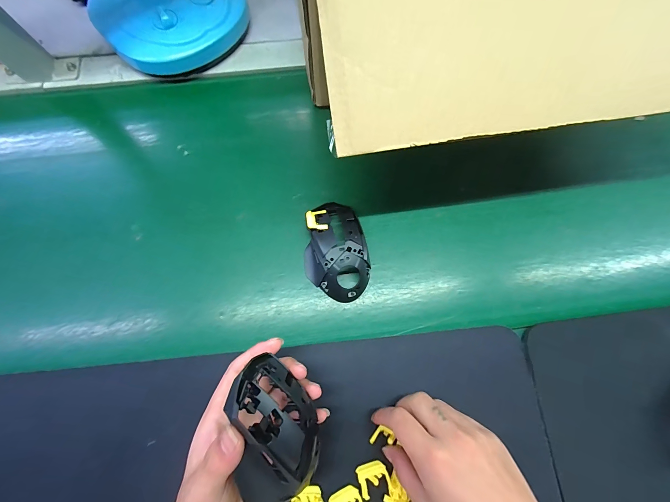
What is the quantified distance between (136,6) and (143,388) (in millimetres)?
490

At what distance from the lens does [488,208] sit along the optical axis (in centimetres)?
36.6

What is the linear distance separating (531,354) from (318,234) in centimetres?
26.3

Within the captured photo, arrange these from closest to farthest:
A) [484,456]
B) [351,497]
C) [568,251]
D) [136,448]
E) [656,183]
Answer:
1. [484,456]
2. [351,497]
3. [136,448]
4. [568,251]
5. [656,183]

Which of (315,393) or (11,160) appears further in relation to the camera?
(11,160)

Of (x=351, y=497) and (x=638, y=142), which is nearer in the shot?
(x=351, y=497)

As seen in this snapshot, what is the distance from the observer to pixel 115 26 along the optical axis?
38.5 cm

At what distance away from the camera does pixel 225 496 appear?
0.20 metres

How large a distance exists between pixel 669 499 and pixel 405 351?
28.5cm

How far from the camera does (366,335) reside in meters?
0.32

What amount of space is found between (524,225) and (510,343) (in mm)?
150

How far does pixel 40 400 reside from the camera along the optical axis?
0.29m

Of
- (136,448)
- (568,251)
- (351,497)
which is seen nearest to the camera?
(351,497)

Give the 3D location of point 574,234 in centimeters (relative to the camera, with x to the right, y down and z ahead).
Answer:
(30.1, -2.1, 35.9)

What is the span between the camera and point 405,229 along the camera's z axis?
0.36m

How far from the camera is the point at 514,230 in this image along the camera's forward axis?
1.169ft

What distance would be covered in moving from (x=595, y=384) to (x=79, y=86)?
2.458 ft

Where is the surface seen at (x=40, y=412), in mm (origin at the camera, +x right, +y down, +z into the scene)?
(-303, 166, 293)

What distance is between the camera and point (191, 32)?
0.39 m

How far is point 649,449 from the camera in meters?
0.29

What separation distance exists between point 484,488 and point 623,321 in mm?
255

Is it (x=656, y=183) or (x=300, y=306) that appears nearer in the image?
(x=300, y=306)

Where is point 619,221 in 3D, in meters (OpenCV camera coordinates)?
(0.368, -0.038, 0.369)
